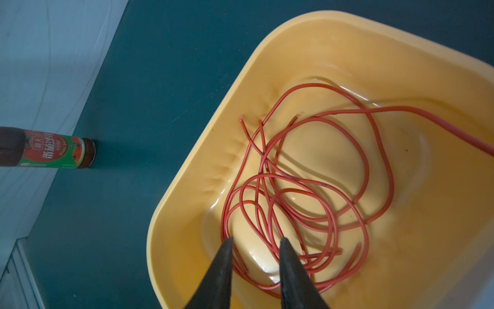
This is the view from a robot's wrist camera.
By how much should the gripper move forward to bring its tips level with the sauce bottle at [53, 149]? approx. 17.9 centimetres
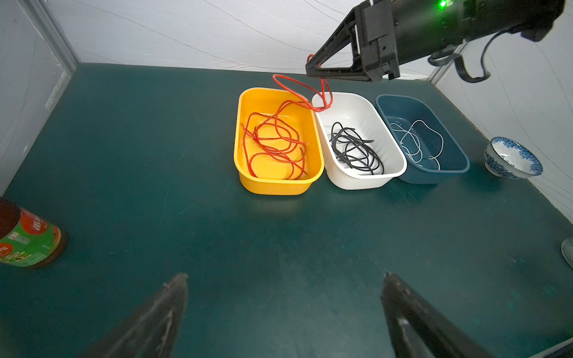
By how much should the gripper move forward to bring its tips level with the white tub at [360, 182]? approx. 27.6 centimetres
